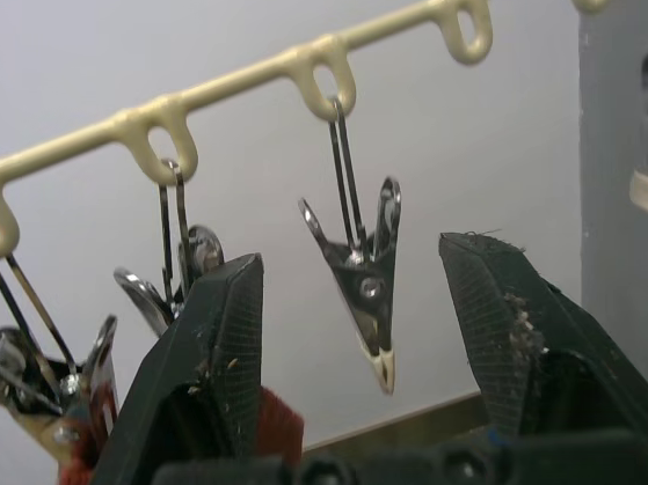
Out of point 189,369 and point 5,111, the one further from the camera is point 5,111.
Straight-line distance, point 467,266 to point 233,339: 4.7 cm.
Of point 582,352 and point 467,266, nearest the camera position is point 582,352.
The distance between the lens and point 516,428 is 7.0 cm.
The actual distance between point 516,428 and point 5,111 is close to 62.4 cm.
